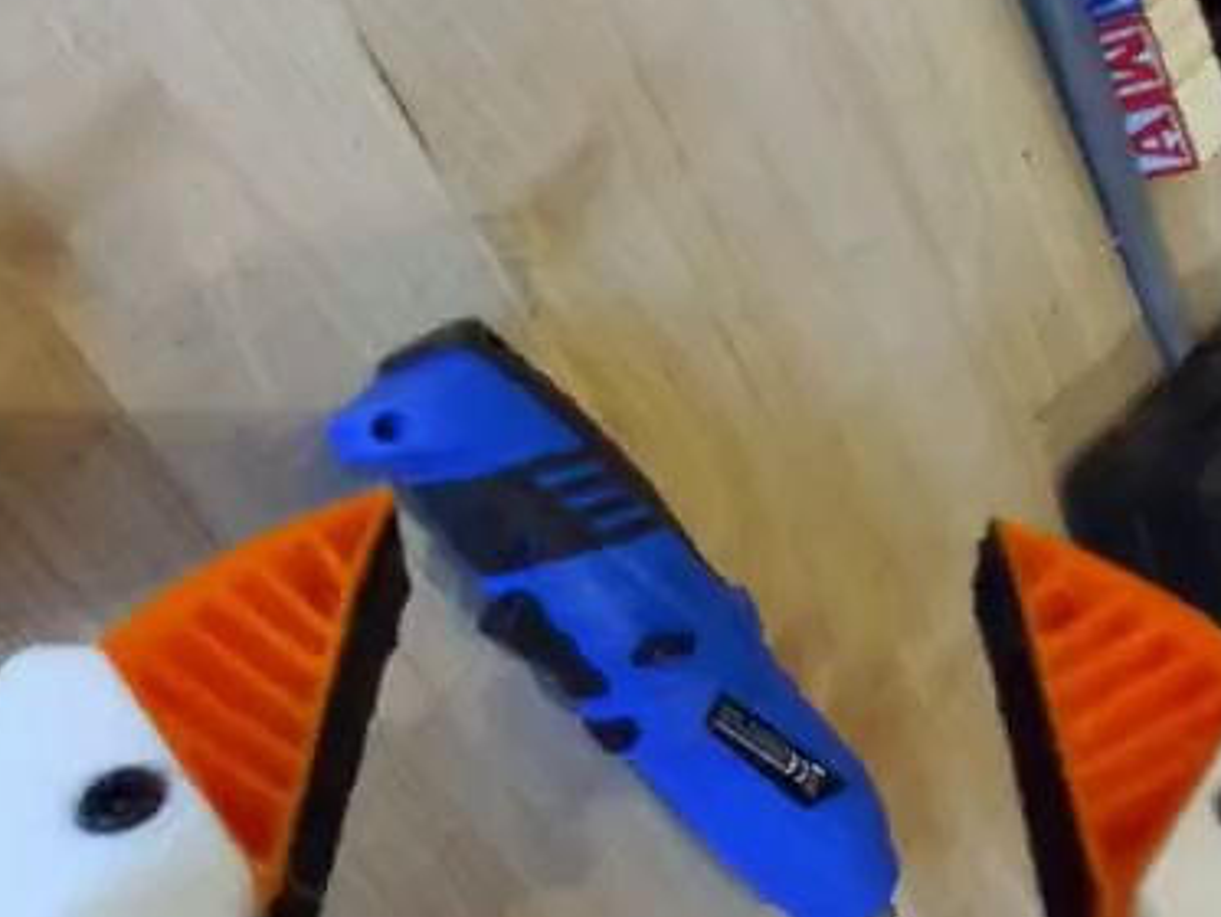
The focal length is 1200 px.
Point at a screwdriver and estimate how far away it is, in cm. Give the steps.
Pixel: (603, 630)
Edge pixels: (568, 704), (716, 575)
Size in the image = √((716 − 568)² + (704 − 575)²) = 196 px
Real size ≈ 4.7 cm
Distance from the camera = focal length × real size / size in the image = 1200 × 4.7 / 196 = 28.8 cm
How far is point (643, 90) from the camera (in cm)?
31.5
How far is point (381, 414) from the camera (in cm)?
24.7
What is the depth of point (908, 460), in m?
0.38
